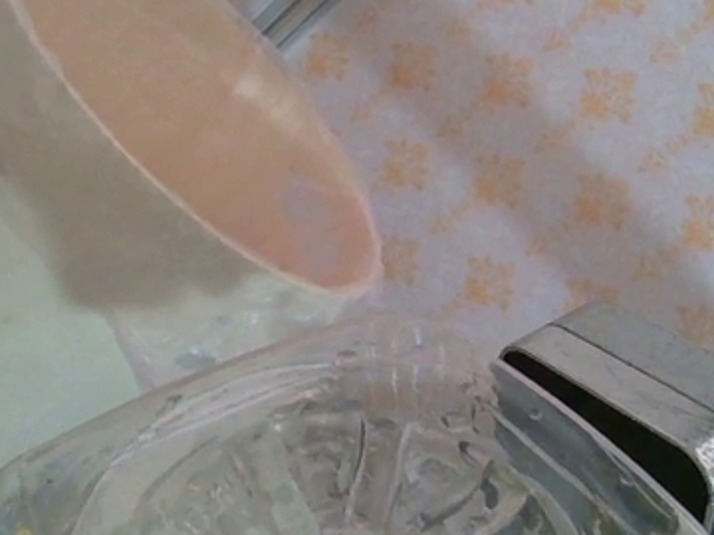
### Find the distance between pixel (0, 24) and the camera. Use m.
0.293 m

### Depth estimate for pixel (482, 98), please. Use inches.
28.8 in

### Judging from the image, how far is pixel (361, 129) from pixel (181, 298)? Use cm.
49.3 cm

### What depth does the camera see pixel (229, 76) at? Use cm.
50.8 cm

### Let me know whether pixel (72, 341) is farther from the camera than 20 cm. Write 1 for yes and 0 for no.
1

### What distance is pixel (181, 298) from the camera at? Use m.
0.317 m

